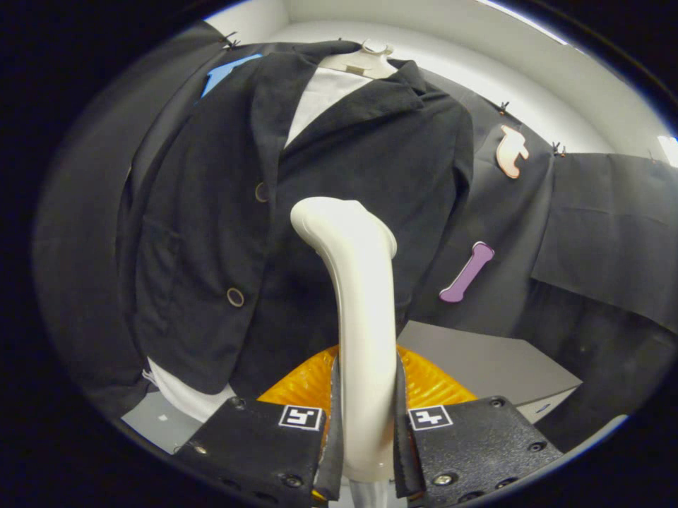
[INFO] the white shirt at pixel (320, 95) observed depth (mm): 208
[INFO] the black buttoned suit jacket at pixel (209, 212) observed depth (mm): 216
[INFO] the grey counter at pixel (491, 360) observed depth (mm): 358
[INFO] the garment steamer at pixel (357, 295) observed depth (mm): 111
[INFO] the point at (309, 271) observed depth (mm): 220
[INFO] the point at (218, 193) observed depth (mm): 215
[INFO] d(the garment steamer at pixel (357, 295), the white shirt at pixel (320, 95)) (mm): 257
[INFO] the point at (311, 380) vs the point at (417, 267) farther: point at (417, 267)
